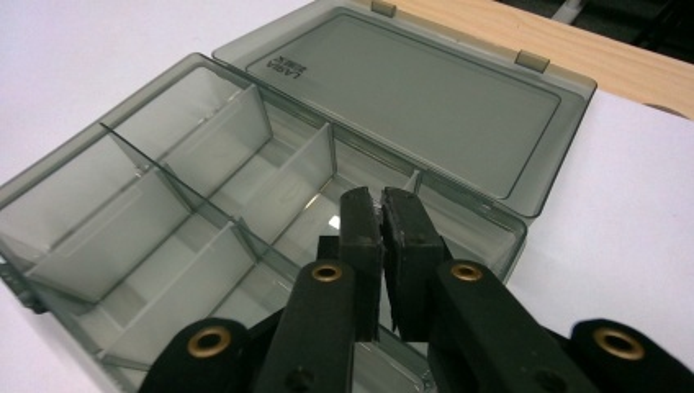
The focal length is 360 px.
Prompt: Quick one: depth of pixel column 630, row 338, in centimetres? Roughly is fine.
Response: 5cm

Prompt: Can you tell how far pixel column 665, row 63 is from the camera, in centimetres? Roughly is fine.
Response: 28cm

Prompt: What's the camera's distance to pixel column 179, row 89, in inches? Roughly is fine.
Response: 8in

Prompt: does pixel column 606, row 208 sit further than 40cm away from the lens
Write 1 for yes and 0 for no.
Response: 0

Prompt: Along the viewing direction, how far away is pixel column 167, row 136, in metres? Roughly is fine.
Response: 0.21m

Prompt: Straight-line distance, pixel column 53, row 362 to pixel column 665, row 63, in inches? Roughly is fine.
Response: 17in

